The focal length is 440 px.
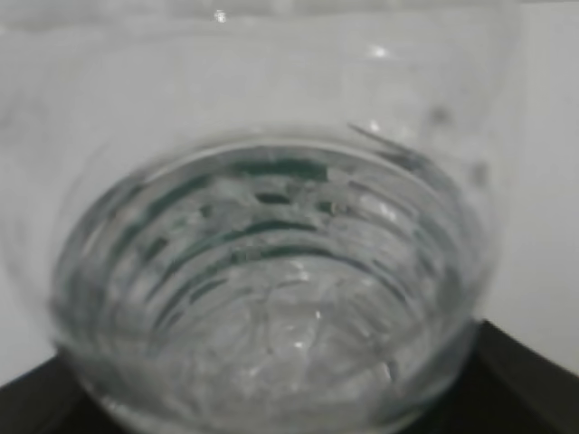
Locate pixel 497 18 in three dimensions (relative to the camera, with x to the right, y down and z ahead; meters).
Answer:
(0.153, -0.136, 0.332)

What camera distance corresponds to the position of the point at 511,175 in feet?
0.655

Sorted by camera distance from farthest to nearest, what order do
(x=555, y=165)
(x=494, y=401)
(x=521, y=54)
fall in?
(x=521, y=54) > (x=555, y=165) > (x=494, y=401)

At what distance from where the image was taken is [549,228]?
6.86 inches

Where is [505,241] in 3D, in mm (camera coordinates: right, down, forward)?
(82, 16, 171)

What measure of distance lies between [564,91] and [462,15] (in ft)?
0.418

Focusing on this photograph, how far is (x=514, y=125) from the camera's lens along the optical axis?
0.233m

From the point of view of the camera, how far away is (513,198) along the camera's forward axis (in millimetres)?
189

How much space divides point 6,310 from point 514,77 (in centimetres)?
28.4

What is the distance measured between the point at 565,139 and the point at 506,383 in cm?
18.4

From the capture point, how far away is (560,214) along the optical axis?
0.588 ft

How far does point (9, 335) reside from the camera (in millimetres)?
158

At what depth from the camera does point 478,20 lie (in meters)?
0.334

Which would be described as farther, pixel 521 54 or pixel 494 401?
pixel 521 54

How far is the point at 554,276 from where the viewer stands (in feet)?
0.517

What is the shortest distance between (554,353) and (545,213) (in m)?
0.064

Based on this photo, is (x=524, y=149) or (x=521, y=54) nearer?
(x=524, y=149)

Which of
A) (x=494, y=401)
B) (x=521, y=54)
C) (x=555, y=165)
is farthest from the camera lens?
(x=521, y=54)

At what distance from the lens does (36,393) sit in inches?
2.70

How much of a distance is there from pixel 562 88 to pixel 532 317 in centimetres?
16.3

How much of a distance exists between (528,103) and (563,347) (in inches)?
5.92

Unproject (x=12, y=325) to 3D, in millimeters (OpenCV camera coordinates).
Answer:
(-101, 45, 162)
